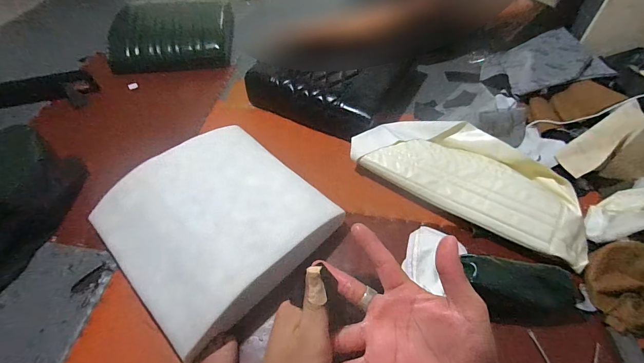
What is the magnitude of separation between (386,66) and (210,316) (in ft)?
3.421

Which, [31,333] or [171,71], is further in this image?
[171,71]

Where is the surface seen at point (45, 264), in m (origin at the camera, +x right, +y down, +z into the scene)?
(-0.764, 0.229, 0.897)

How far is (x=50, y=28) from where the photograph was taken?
1.702 metres

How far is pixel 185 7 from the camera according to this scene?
1487 millimetres

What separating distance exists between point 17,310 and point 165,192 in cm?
45.7

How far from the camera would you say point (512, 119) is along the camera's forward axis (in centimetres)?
108.6

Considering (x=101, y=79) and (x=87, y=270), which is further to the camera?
(x=101, y=79)

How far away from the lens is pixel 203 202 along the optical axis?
86.0 centimetres

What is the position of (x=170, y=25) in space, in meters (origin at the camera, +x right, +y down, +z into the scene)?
(-0.681, -0.700, 1.461)

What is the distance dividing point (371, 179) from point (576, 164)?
642mm

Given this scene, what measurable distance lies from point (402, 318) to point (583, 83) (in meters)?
1.248

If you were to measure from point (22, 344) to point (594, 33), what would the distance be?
2.216 metres

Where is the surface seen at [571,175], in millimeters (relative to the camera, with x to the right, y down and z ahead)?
(771, -18, 1002)

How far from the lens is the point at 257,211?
2.774ft

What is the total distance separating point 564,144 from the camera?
3.475 ft

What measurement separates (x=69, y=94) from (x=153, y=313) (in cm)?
112.2

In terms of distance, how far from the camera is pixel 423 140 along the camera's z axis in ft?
3.493

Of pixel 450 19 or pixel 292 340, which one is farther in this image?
pixel 450 19

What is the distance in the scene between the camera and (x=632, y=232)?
856 mm

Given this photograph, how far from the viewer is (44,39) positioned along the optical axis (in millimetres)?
1699

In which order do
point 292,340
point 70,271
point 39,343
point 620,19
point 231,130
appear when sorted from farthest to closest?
point 620,19, point 231,130, point 70,271, point 39,343, point 292,340

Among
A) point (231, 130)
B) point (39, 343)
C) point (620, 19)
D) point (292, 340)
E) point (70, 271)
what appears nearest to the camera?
point (292, 340)
